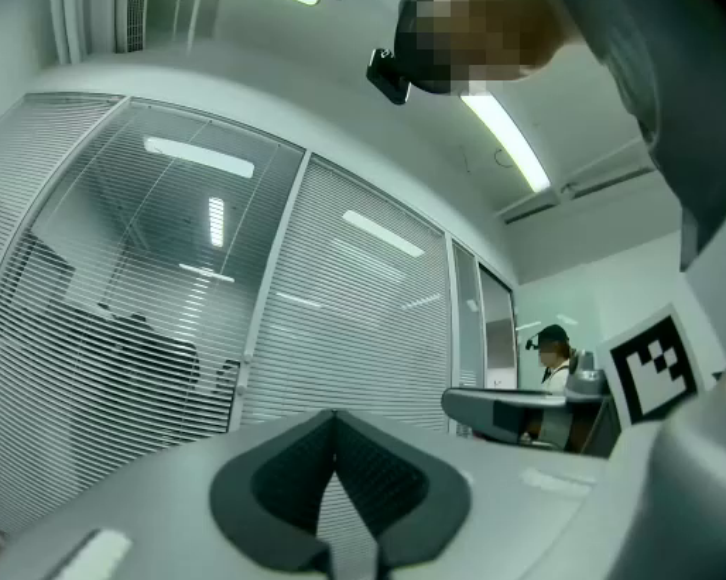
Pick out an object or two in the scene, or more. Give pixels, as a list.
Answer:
- blinds [127,360]

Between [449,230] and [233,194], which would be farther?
[449,230]

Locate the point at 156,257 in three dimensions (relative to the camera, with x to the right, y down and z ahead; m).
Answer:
(-0.740, -0.137, 0.567)

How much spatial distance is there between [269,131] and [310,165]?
0.329 meters

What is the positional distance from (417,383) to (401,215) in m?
1.130

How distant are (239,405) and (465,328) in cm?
152.4

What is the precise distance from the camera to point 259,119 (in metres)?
1.066

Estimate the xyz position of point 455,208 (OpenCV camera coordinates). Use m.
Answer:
(0.996, -0.884, 2.180)

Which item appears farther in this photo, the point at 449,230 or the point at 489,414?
the point at 449,230

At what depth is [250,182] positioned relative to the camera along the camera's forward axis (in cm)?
89.8

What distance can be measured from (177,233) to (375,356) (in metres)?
1.006

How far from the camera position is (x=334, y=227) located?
110.4 centimetres

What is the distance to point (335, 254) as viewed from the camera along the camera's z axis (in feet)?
3.443

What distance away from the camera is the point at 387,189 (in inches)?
58.10

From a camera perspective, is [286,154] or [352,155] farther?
[352,155]

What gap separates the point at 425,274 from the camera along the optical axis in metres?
1.441

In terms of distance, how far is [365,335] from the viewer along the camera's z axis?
3.261ft

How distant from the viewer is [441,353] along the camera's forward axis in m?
1.283
